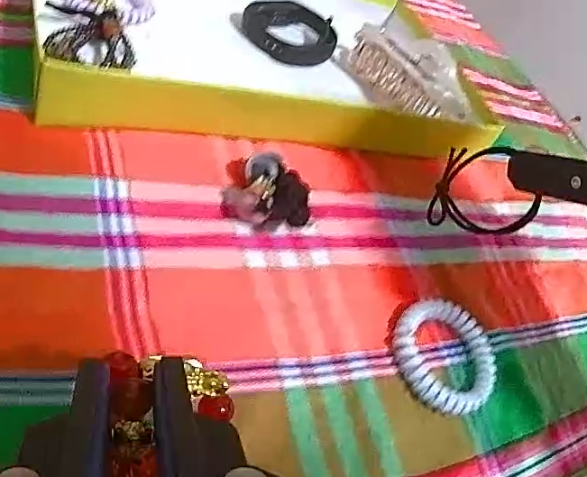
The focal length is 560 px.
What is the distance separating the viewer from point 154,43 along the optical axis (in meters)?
0.289

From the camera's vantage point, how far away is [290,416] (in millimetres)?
191

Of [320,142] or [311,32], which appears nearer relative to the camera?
[320,142]

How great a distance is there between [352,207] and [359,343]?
76 mm

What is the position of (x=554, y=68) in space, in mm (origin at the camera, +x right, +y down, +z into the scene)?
(1003, -595, 1831)

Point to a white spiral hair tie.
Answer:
(444,356)

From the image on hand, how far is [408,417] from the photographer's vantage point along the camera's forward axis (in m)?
0.212

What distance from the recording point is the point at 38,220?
0.190m

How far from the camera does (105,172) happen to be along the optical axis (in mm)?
219

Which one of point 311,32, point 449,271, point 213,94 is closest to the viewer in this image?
point 213,94

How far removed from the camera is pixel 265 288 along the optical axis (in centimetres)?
22.0

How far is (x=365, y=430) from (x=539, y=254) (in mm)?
196

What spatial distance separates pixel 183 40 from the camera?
0.993 feet

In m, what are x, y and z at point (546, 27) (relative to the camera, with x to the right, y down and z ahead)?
(0.991, -0.742, 1.810)

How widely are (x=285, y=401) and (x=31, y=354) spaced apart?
9.0 centimetres

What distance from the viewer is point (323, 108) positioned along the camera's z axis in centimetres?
26.9

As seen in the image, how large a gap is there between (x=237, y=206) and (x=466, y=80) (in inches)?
8.66
